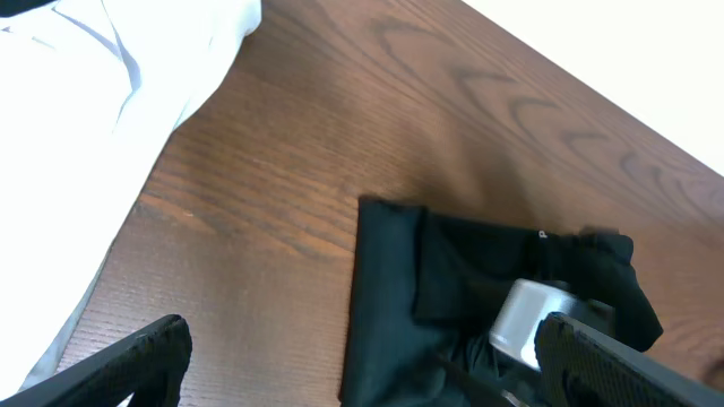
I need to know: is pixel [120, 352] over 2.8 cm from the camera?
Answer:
Yep.
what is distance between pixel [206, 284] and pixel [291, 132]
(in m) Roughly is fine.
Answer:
That's roughly 0.15 m.
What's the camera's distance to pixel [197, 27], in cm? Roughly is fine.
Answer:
The depth is 28 cm.
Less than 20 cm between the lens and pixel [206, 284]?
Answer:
Nope.
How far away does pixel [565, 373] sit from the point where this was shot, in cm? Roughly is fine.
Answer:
8 cm or so.
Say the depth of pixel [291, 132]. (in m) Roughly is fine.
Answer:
Maybe 0.33 m.
